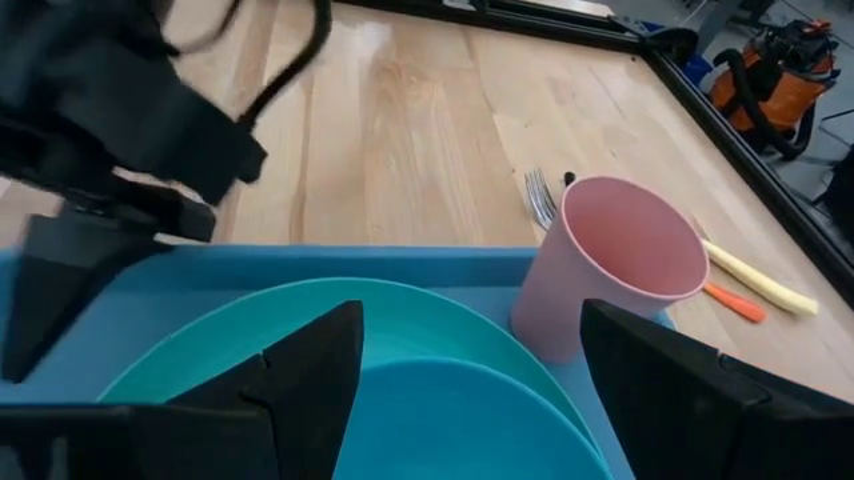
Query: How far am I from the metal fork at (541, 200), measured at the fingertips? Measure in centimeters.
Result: 29.7 cm
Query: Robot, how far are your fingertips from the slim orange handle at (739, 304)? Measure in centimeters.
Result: 35.9 cm
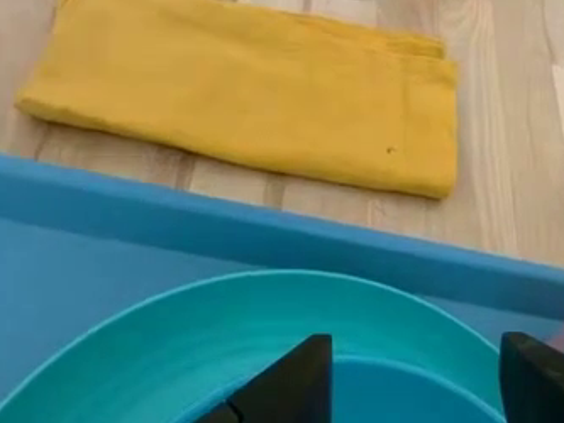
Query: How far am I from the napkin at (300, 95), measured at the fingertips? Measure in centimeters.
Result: 24.5 cm
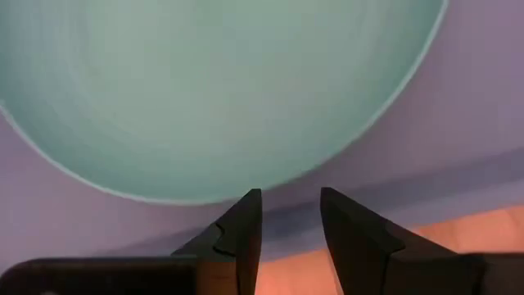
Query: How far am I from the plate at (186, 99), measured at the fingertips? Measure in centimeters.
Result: 8.4 cm
